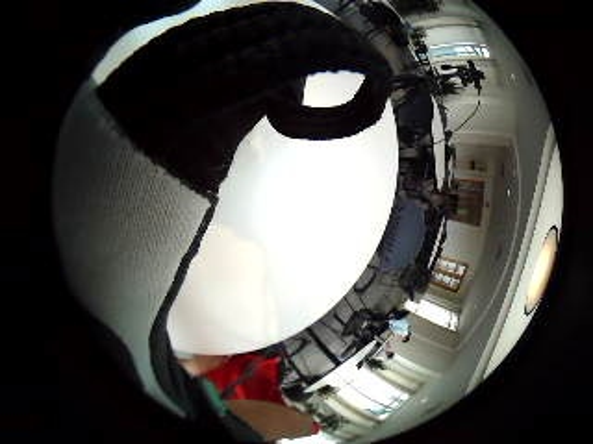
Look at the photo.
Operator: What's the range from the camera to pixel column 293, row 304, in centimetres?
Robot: 30.7 centimetres.
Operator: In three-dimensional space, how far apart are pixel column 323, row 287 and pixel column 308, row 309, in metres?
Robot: 0.077 metres.
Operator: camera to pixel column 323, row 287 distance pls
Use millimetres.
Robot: 348 millimetres.
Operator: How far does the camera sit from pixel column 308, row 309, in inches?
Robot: 13.2 inches.
